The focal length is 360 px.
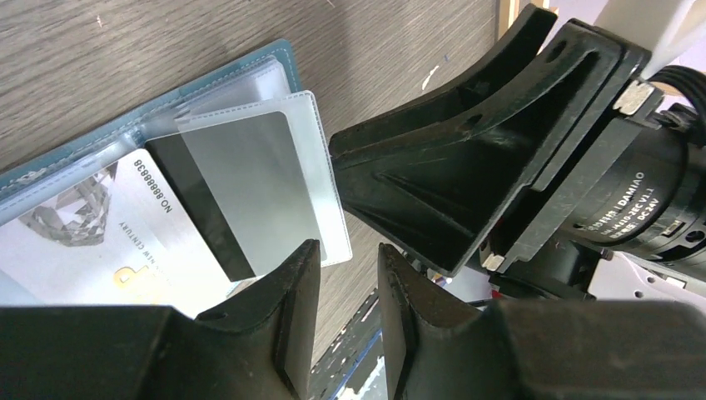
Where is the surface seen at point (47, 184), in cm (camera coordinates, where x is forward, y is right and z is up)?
(11.0, -9.5, 0.6)

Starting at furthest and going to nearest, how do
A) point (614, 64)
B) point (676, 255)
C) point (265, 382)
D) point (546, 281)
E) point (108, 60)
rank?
point (546, 281), point (676, 255), point (108, 60), point (614, 64), point (265, 382)

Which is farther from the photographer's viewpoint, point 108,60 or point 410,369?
point 108,60

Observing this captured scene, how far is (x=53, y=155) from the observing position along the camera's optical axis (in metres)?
0.114

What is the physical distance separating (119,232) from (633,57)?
174 millimetres

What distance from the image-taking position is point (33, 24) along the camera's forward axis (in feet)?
0.337

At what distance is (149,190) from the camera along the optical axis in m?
0.135

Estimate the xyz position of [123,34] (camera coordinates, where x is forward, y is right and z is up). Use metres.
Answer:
(0.120, -0.077, 0.057)

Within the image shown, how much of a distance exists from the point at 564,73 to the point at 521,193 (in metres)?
0.053

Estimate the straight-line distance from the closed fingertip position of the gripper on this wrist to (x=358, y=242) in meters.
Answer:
0.139

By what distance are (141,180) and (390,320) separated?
0.337ft

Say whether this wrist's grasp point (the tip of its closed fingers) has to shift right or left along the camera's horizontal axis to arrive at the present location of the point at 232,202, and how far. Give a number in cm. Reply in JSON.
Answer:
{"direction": "left", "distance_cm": 5.3}

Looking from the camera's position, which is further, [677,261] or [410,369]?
[677,261]

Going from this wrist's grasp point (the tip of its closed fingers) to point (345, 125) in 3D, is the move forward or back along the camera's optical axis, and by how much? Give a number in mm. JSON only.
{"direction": "forward", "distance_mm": 78}

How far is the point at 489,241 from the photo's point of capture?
0.157 metres

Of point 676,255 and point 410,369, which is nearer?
point 410,369

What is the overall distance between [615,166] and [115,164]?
0.178 m

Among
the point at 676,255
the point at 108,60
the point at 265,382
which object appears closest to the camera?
the point at 265,382

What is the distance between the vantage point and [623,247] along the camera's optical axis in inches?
5.87

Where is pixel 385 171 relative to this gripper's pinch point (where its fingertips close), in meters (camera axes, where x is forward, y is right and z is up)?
(0.000, 0.016, 0.031)

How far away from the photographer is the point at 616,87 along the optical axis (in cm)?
10.2

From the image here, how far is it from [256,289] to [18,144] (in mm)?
89

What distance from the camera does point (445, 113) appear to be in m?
0.175

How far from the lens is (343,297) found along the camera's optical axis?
29.7 centimetres

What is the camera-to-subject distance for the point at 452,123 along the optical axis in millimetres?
134

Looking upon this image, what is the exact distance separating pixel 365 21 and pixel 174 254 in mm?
165

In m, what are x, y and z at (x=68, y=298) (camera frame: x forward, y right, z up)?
(0.125, -0.100, -0.034)
